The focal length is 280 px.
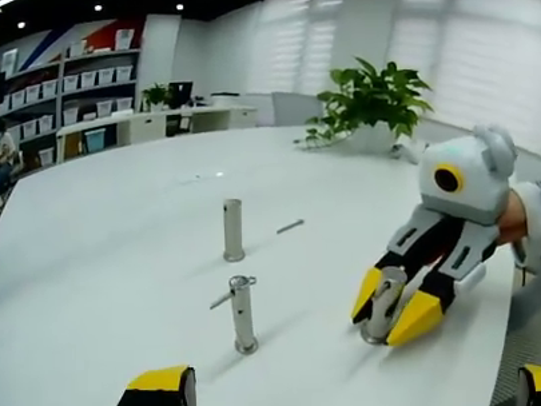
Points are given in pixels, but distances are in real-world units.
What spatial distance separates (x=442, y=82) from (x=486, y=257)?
8.480 ft

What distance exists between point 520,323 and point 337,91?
311.0 centimetres

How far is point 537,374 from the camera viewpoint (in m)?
0.05

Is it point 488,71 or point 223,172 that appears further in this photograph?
point 488,71

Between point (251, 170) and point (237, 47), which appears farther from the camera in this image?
point (237, 47)

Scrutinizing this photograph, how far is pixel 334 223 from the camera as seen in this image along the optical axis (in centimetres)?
40.5

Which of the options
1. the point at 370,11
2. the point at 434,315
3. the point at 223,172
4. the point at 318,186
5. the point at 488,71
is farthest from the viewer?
the point at 370,11

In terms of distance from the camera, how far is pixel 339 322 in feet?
0.72

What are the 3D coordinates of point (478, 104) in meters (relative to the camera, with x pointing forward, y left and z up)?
(1.843, -1.682, 0.942)

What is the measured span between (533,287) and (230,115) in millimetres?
3272

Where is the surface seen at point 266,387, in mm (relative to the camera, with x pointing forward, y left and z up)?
(162, 10, -122)

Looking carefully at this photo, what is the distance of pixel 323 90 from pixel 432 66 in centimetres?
130.1

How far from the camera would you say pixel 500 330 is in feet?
0.62

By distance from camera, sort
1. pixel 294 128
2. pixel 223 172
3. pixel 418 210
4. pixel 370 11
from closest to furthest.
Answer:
pixel 418 210 < pixel 223 172 < pixel 294 128 < pixel 370 11

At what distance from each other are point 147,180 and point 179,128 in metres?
3.69

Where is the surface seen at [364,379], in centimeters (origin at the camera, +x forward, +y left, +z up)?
(16.3, -6.0, -12.5)

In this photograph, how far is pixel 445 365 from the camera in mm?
164

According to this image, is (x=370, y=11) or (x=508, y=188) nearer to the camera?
(x=508, y=188)

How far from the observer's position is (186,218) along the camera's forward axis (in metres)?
0.41

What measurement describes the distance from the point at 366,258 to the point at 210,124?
3532 mm

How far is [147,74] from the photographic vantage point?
15.396ft

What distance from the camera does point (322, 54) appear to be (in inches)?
119.95

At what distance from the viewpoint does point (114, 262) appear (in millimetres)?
298
